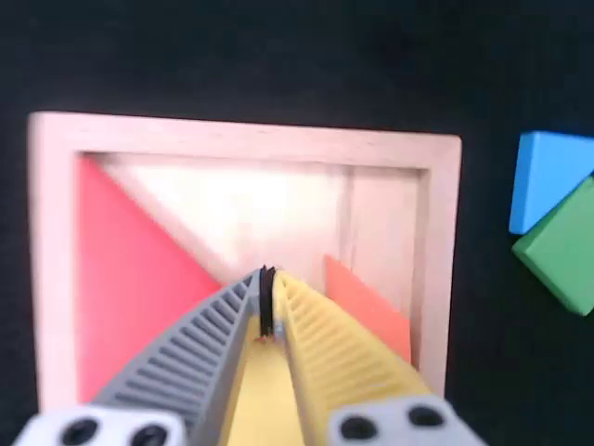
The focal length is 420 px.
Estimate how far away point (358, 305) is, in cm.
13.9
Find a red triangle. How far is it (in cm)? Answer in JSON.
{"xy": [355, 297], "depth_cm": 13.8}
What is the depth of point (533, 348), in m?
0.154
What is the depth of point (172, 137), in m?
0.122
